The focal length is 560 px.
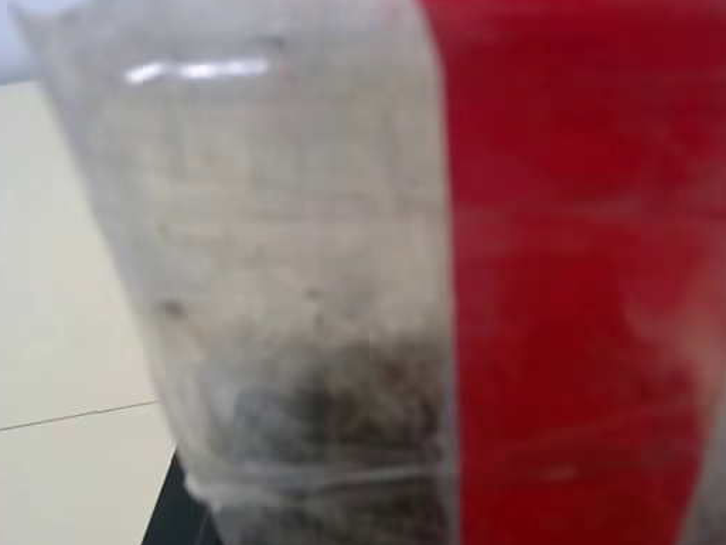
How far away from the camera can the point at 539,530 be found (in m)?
0.065

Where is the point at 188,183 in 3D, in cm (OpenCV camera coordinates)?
(-6.4, -3.3, 20.2)

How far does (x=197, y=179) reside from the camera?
0.203 meters

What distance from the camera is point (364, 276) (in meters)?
0.169

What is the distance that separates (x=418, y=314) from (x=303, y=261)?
0.143ft

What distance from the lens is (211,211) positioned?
0.644 ft

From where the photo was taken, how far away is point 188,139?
20.9 centimetres

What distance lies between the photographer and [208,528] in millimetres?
63

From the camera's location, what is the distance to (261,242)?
0.188 metres

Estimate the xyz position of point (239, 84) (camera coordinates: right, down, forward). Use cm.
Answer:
(-4.7, -7.2, 21.0)

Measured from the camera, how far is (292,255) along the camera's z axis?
18.2cm

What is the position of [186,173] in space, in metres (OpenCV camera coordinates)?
(-0.065, -0.037, 0.204)

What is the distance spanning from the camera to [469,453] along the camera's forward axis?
8.9 cm
